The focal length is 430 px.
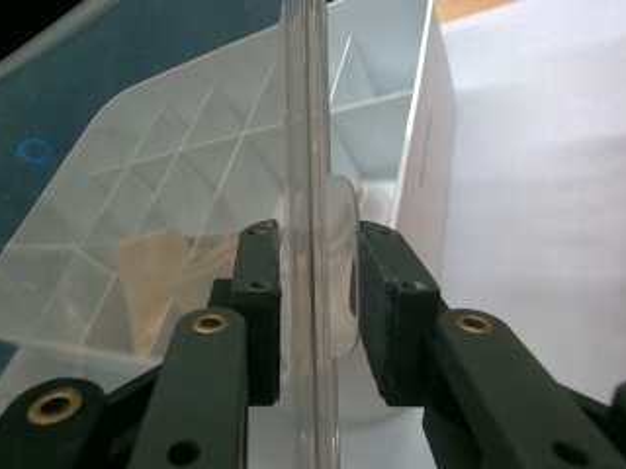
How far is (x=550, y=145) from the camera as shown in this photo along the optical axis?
231 mm

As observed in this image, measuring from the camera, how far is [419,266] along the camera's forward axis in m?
0.085

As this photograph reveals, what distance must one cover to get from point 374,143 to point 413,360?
194 mm

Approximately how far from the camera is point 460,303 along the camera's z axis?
0.204 metres

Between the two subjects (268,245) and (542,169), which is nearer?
(268,245)

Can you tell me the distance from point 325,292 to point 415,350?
0.024 metres

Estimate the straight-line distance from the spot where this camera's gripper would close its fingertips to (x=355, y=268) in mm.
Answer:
15

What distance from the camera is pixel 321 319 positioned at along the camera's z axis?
9.2 cm

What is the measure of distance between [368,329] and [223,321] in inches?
1.29

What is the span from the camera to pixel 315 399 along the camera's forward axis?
89 millimetres

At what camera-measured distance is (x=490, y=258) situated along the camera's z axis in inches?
8.30

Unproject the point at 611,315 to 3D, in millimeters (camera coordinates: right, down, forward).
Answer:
(117, 32, 175)

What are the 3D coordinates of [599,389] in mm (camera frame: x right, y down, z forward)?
(104, 57, 162)

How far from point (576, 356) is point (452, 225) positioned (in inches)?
3.29

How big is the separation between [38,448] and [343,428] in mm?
168

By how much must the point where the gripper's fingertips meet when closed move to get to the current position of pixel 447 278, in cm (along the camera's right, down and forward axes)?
(6.5, 1.3, 10.2)

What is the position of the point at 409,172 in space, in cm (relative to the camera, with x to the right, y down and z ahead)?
(3.8, -2.4, 17.0)

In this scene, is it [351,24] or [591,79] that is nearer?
[591,79]

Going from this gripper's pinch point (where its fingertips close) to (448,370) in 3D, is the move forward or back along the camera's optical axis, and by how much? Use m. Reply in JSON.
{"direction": "back", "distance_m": 0.046}

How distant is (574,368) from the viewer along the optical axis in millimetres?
170

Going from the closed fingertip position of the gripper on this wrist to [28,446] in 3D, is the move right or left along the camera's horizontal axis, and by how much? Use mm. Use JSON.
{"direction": "left", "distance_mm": 34}

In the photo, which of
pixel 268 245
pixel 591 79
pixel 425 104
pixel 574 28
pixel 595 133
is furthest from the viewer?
pixel 574 28

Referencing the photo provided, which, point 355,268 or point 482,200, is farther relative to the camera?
point 482,200

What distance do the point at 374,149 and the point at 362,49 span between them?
0.078m

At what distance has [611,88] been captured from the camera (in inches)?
9.21

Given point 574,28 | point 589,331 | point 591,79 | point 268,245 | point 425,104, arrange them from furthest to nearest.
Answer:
point 574,28 → point 591,79 → point 425,104 → point 589,331 → point 268,245

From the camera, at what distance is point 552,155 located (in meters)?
0.228
